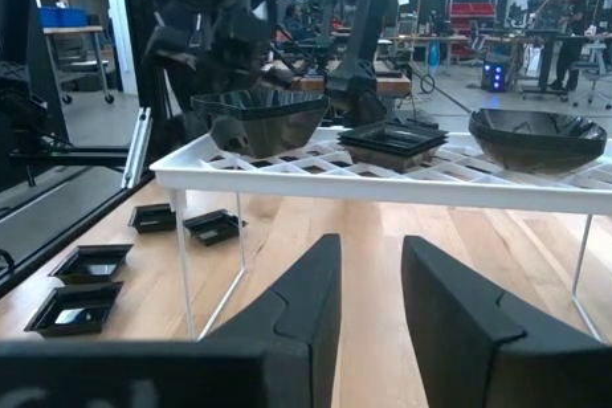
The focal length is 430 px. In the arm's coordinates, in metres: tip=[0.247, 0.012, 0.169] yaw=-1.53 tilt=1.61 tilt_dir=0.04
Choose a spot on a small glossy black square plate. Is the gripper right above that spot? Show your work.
Small glossy black square plate: pixel (73, 314)
Going straight down, the gripper lands: below the picture
Error right in the picture ~ -0.232 m
Error up in the picture ~ 0.217 m
Picture right, in the arm's axes = (cos(yaw), sin(yaw)) = (cos(-1.53), sin(-1.53)) = (0.041, -0.999)
Picture up, in the arm's axes = (-sin(yaw), cos(yaw)) = (0.999, 0.041)
Move = error right * picture right + error up * picture up = -0.232 * (0.041, -0.999) + 0.217 * (0.999, 0.041) = (0.207, 0.241) m
Goal = tip + move = (0.247, 0.012) + (0.207, 0.241) = (0.454, 0.253) m
Length of the move = sqrt(0.207**2 + 0.241**2) = 0.318 m
Lined up (within 0.02 m)? 0.318 >= 0.02, so no
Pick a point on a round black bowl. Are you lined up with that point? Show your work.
Round black bowl: pixel (535, 142)
Going straight down, the gripper lands: below the picture
Error right in the picture ~ 0.124 m
Error up in the picture ~ 0.183 m
Picture right, in the arm's axes = (cos(yaw), sin(yaw)) = (cos(-1.53), sin(-1.53)) = (0.041, -0.999)
Picture up, in the arm's axes = (-sin(yaw), cos(yaw)) = (0.999, 0.041)
Move = error right * picture right + error up * picture up = 0.124 * (0.041, -0.999) + 0.183 * (0.999, 0.041) = (0.188, -0.116) m
Goal = tip + move = (0.247, 0.012) + (0.188, -0.116) = (0.435, -0.104) m
Length of the move = sqrt(0.188**2 + (-0.116)**2) = 0.221 m
Lined up (within 0.02 m)? 0.221 >= 0.02, so no
